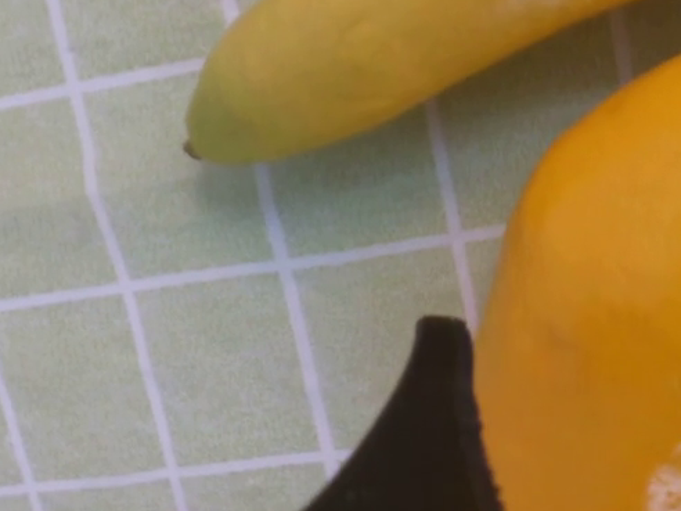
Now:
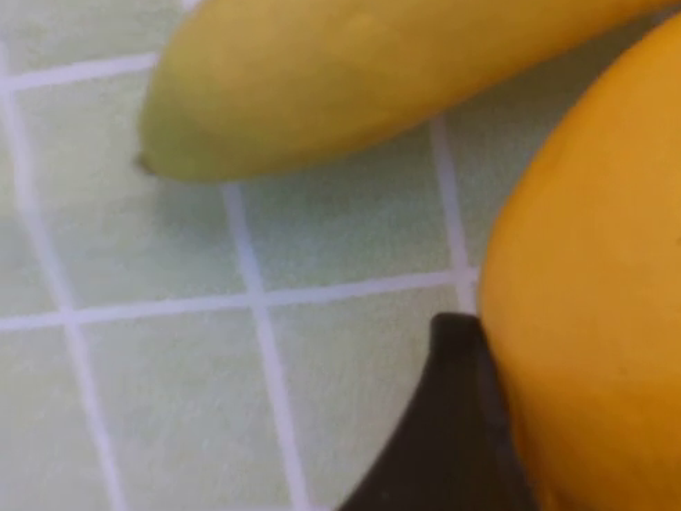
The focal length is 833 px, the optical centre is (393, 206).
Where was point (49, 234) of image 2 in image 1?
[111, 214]
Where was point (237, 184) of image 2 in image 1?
[268, 167]
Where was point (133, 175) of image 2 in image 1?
[181, 160]
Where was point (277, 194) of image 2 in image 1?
[301, 174]
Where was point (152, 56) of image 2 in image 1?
[199, 61]
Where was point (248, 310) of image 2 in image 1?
[276, 275]
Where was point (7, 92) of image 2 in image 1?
[79, 94]
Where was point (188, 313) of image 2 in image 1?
[227, 278]
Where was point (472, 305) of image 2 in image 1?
[466, 263]
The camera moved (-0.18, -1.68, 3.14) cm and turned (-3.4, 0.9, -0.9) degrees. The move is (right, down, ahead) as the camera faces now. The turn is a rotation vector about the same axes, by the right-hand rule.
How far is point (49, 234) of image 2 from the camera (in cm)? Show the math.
Match in image 1: (111, 214)
Lens distortion: small
With the camera's turn undone = (111, 214) rotated by (3.4, -0.9, 0.9) degrees = (96, 160)
Shift in y = 160 − 234 = -74 px
Pixels from centre = 160 − 206 = -46 px
Depth = (focal length × move down − pixels from centre × move ahead) ÷ shift = (833 × (-1.68) − (-46) × 3.14) ÷ (-74) = (-1399.44 − (-144.44)) ÷ (-74) = -1255 ÷ (-74) = 17.0 cm
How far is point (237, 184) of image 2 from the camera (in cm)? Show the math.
Match in image 1: (268, 167)
Lens distortion: small
With the camera's turn undone = (268, 167) rotated by (3.4, -0.9, 0.9) degrees = (255, 115)
Shift in y = 115 − 184 = -69 px
Pixels from centre = 115 − 206 = -91 px
Depth = (focal length × move down − pixels from centre × move ahead) ÷ shift = (833 × (-1.68) − (-91) × 3.14) ÷ (-69) = (-1399.44 − (-285.74)) ÷ (-69) = -1113.7 ÷ (-69) = 16.1 cm
